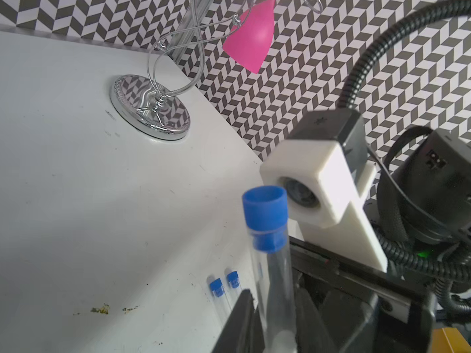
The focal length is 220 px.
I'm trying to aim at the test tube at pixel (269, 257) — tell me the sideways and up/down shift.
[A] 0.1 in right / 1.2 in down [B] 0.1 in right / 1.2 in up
[B]
